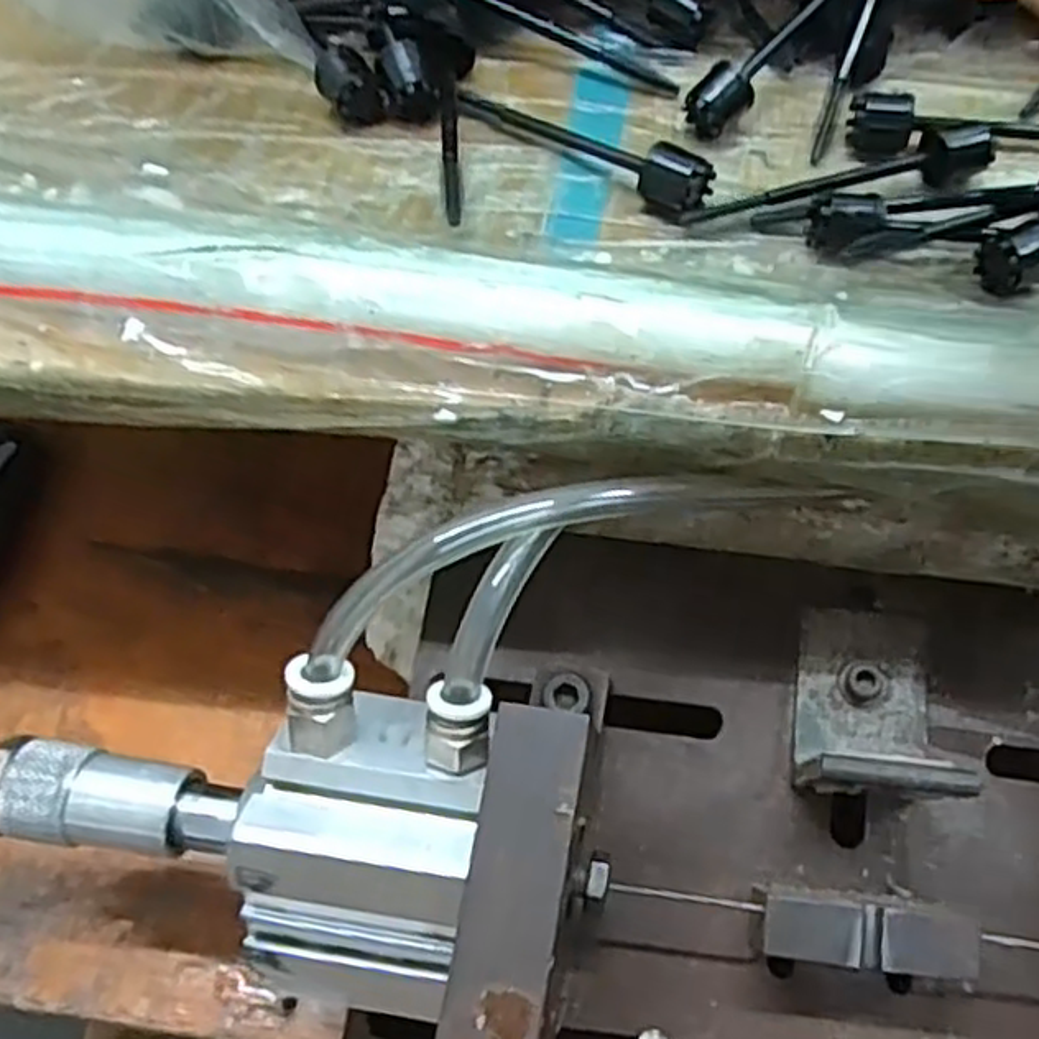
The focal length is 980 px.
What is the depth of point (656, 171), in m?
0.258
